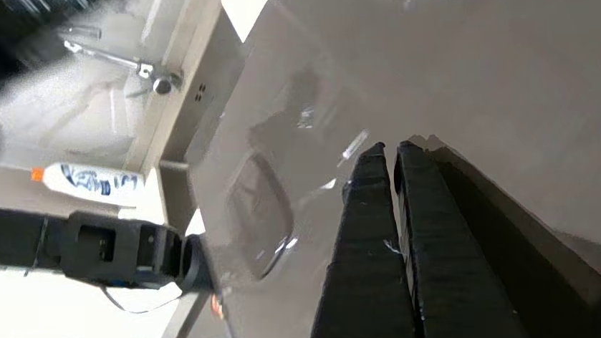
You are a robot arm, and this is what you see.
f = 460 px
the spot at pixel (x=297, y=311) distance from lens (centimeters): 19.8
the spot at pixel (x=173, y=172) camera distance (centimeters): 138.7
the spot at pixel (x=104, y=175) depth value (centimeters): 142.4
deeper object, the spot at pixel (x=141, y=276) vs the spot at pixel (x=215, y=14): spot at pixel (x=215, y=14)
